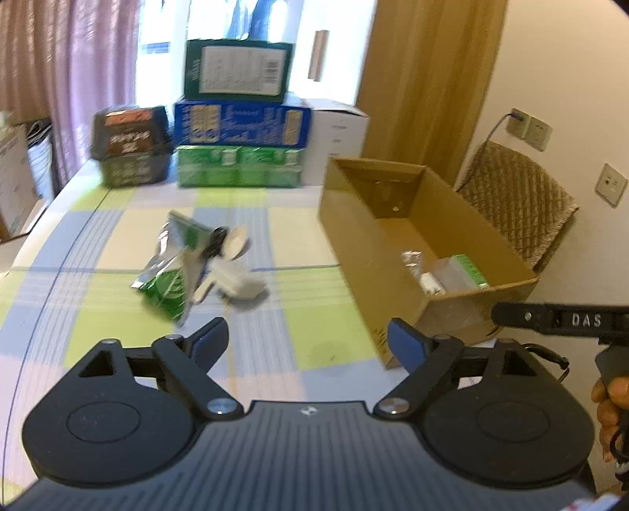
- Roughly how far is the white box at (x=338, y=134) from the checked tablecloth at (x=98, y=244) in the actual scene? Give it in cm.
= 52.4
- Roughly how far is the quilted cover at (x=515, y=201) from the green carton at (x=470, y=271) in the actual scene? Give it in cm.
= 50.0
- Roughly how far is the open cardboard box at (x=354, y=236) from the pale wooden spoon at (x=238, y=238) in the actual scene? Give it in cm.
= 18.2
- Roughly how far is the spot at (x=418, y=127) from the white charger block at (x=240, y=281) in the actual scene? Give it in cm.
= 78.5
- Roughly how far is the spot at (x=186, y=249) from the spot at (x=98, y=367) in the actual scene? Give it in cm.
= 32.3
